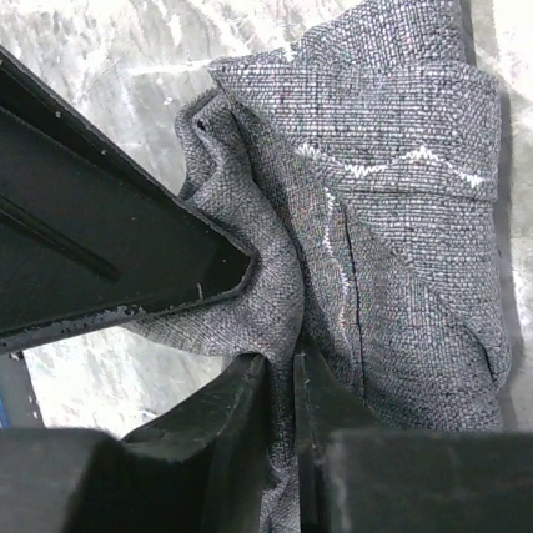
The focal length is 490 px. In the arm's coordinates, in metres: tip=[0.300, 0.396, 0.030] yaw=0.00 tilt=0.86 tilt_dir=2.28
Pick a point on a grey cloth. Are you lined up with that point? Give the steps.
Grey cloth: pixel (342, 147)
Where the gripper would land if lowered vertically: (308, 334)
Error right in the image: about 0.027 m
Error up in the image: about 0.057 m
Image right, in the arm's axes = (cos(yaw), sin(yaw)) = (cos(0.00), sin(0.00)) = (1.000, 0.000)
Image up, in the arm's axes = (-sin(yaw), cos(yaw)) = (0.000, 1.000)
Move = error right * image right + error up * image up = 0.027 * (1.000, 0.000) + 0.057 * (0.000, 1.000) = (0.027, 0.057) m
Target = tip + move = (0.300, 0.396) + (0.027, 0.057) = (0.327, 0.453) m
Distance to move = sqrt(0.027^2 + 0.057^2) = 0.063 m
Lined up (within 0.02 m)? 0.063 >= 0.02, so no
